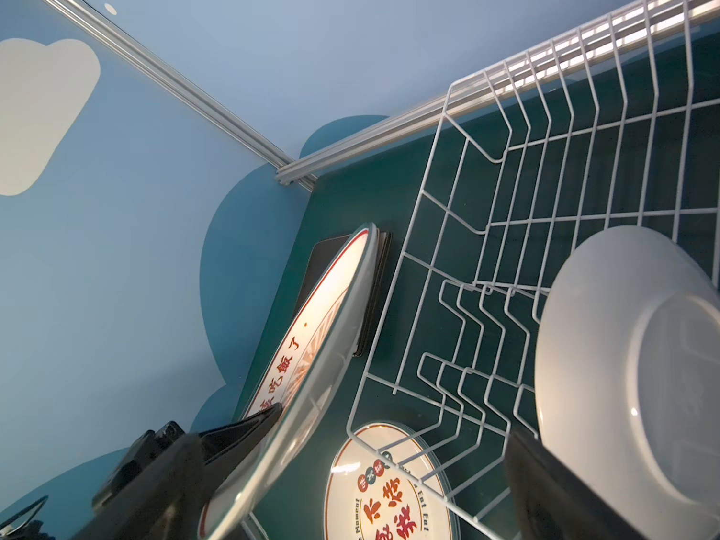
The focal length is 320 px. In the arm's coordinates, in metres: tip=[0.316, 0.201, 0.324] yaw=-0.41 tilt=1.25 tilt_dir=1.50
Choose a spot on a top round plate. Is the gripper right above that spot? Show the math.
Top round plate: at (285, 381)
Spot straight below the gripper: (599, 489)
Gap right in the picture ~ -0.154 m
Gap up in the picture ~ 0.071 m
Picture right, in the arm's axes = (cos(yaw), sin(yaw)) = (cos(-0.41), sin(-0.41)) = (0.917, -0.399)
Picture up, in the arm's axes = (-sin(yaw), cos(yaw)) = (0.399, 0.917)
Move = gap right * picture right + gap up * picture up = -0.154 * (0.917, -0.399) + 0.071 * (0.399, 0.917) = (-0.113, 0.127) m
Target = tip + move = (0.316, 0.201) + (-0.113, 0.127) = (0.203, 0.328) m
Distance to move = sqrt((-0.113)**2 + 0.127**2) = 0.170 m
Lined up (within 0.02 m)? 0.170 >= 0.02, so no
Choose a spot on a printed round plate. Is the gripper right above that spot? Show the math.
Printed round plate: at (390, 531)
Spot straight below the gripper: (599, 489)
Gap right in the picture ~ -0.232 m
Gap up in the picture ~ -0.029 m
Picture right, in the arm's axes = (cos(yaw), sin(yaw)) = (cos(-0.41), sin(-0.41)) = (0.917, -0.399)
Picture up, in the arm's axes = (-sin(yaw), cos(yaw)) = (0.399, 0.917)
Move = gap right * picture right + gap up * picture up = -0.232 * (0.917, -0.399) + (-0.029) * (0.399, 0.917) = (-0.224, 0.066) m
Target = tip + move = (0.316, 0.201) + (-0.224, 0.066) = (0.092, 0.267) m
Distance to move = sqrt((-0.224)**2 + 0.066**2) = 0.234 m
Lined up (within 0.02 m)? 0.234 >= 0.02, so no
